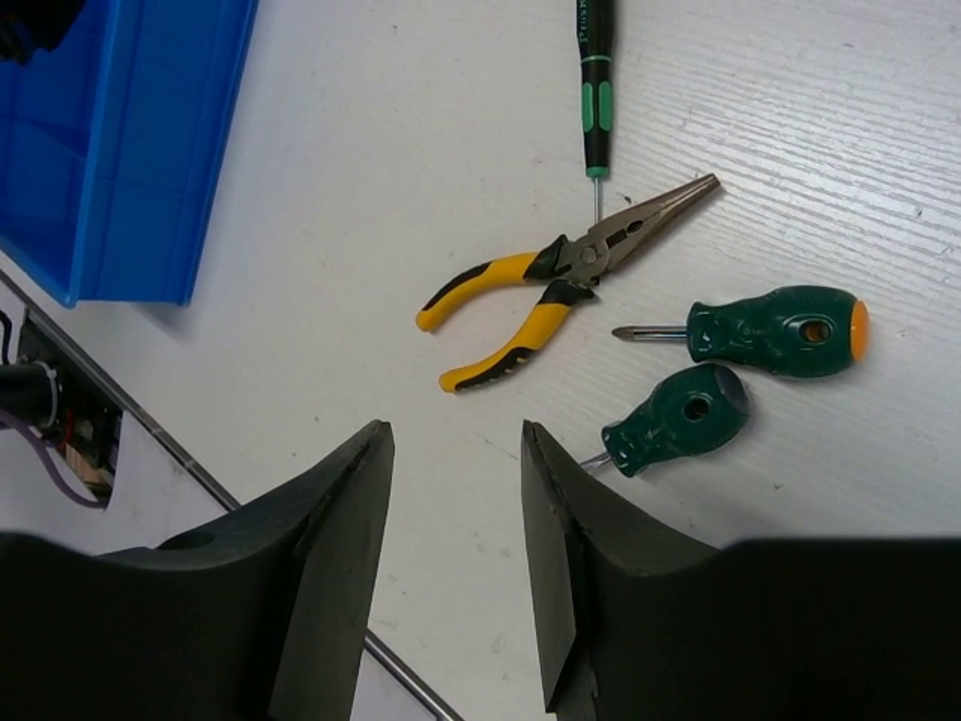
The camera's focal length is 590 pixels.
Right now, the metal rail at pixel (397, 667) is 272 millimetres from the gripper tips.
The image puts the thin green-and-black screwdriver at pixel (595, 75) at a depth of 260 millimetres.
The sideways correction needed to align the end effector with the thin green-and-black screwdriver at pixel (595, 75) is 56 millimetres to the right.
